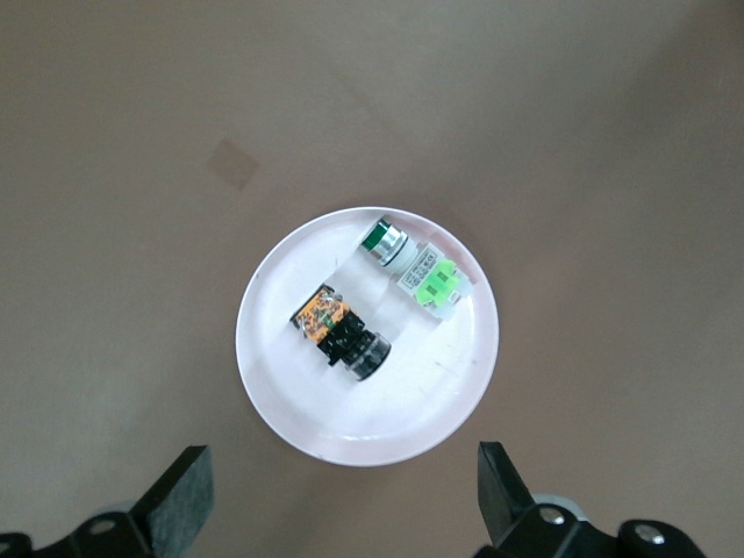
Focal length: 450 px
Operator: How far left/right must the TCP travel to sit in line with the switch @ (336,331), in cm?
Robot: 1.6 cm left.
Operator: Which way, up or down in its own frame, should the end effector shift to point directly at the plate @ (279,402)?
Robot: Down.
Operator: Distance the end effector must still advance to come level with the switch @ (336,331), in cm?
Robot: 13.5 cm.
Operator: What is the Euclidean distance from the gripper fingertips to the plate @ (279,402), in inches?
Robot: 6.7 in.
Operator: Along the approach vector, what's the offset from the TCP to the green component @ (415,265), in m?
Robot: 0.143 m.
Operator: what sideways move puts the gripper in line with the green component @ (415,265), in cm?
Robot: 3.7 cm right.
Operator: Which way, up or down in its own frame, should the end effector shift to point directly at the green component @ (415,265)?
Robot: Up.
